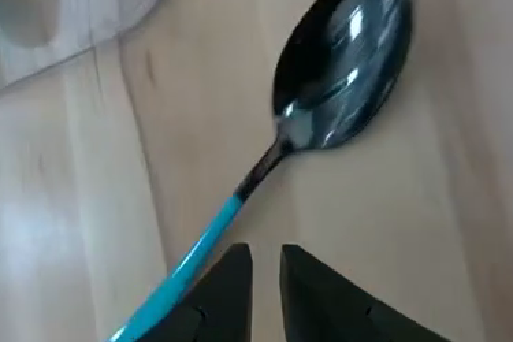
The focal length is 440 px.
What planar move lines the claw up with the teal-handled spoon at (x=344, y=47), no forward motion (millimeters)? Roughly is fine. Digits only. Count right and down as positive.
Answer: 21, -50
Estimate how much forward motion is left before the fingertips come level with the teal-handled spoon at (x=344, y=47). I need it in millimeters. Roughly is fine. Digits only.
Answer: 26
